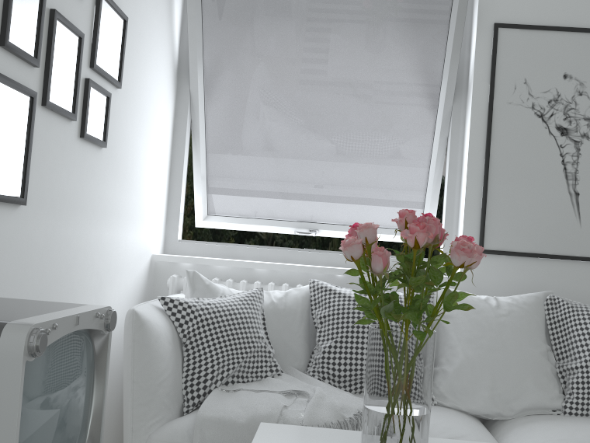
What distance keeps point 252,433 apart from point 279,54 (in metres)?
1.91

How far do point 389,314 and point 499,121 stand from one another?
73.8 inches

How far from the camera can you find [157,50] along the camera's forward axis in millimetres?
3039

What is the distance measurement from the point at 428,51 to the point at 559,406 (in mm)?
1695

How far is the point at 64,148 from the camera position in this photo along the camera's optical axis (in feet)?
6.92

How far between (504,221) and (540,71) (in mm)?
717

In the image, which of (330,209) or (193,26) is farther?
(330,209)

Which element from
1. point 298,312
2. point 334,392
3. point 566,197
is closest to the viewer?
point 334,392

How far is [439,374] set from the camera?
262 centimetres

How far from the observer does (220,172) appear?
3659mm

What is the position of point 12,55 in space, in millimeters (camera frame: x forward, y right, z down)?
(1751, -713, -419)

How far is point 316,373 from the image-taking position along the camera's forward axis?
265 cm

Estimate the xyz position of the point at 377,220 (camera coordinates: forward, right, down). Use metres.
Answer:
(3.71, 0.45, -0.01)

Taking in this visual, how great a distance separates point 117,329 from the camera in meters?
2.76

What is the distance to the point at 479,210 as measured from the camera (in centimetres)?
318

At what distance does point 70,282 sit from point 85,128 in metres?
0.50

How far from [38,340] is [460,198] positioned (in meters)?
2.56

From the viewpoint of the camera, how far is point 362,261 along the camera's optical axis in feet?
5.69

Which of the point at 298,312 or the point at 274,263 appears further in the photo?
the point at 274,263

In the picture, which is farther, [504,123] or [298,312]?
[504,123]

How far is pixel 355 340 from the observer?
8.73ft

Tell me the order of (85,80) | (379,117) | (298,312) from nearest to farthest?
1. (85,80)
2. (298,312)
3. (379,117)

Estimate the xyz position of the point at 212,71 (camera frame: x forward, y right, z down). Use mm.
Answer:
(3411, -408, -741)
